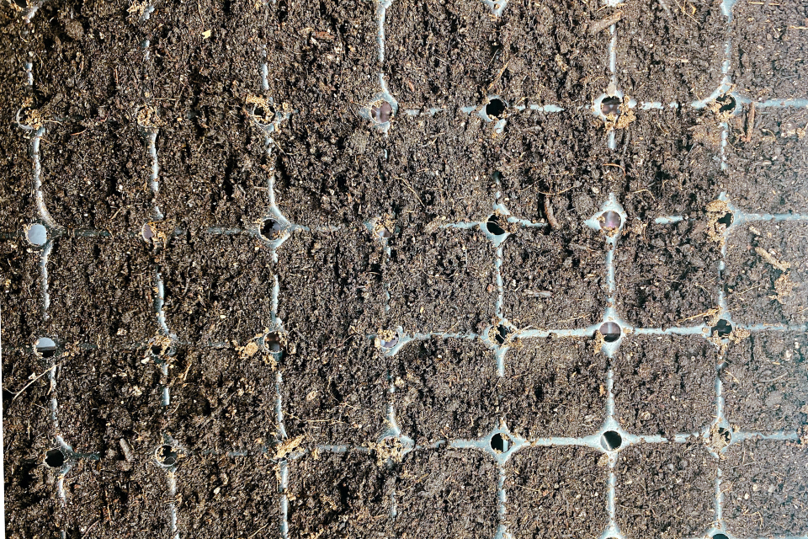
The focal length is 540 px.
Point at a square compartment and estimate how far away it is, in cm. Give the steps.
Position in the image: (444, 389)
Endpoints: (395, 387), (496, 392)
Size in the image = √((496 − 395)² + (392 − 387)²) = 101 px
True size ≈ 3.6 cm
Depth = focal length × true size / size in the image = 540 × 3.6 / 101 = 19.2 cm
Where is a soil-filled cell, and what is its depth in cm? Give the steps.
Position in the image: (330, 285)
Endpoints: (329, 232), (329, 347)
Size in the image = 347 − 232 = 115 px
True size ≈ 4.0 cm
Depth = focal length × true size / size in the image = 540 × 4.0 / 115 = 18.8 cm
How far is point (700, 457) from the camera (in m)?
0.20
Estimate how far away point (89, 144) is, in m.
0.19
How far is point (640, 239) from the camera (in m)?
0.19
